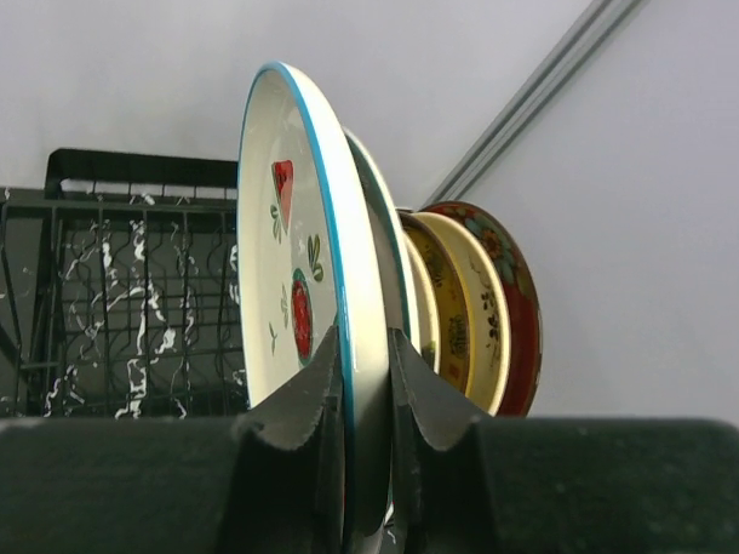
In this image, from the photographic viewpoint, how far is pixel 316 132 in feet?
0.411

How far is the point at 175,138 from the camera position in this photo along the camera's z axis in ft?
1.634

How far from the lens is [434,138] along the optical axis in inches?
23.21

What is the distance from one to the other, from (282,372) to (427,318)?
8.4 centimetres

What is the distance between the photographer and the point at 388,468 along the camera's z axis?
4.16 inches

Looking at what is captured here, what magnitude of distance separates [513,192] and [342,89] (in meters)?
0.245

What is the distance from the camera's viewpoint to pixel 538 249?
0.553 m

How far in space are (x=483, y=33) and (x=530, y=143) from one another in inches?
5.84

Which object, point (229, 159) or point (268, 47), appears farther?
point (229, 159)

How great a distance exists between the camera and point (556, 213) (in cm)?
52.8

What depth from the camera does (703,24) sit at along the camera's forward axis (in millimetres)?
387

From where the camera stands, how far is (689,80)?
39.7cm

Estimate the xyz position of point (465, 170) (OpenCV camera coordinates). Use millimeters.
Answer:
(130, -144, 639)

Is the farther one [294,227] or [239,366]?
[239,366]

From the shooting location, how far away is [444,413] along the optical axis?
0.081m

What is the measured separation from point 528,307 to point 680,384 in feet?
0.907

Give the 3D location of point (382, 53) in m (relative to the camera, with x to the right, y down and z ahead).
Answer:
(0.012, -0.216, 0.458)

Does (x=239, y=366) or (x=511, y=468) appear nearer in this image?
(x=511, y=468)

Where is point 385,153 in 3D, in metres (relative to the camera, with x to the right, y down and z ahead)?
(0.021, -0.155, 0.594)

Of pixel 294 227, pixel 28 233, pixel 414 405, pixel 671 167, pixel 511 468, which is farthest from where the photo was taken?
pixel 28 233

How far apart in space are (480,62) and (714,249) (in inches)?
11.17

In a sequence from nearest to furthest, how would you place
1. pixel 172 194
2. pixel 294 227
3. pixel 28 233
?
pixel 294 227 < pixel 28 233 < pixel 172 194

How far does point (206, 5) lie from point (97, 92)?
0.446 feet
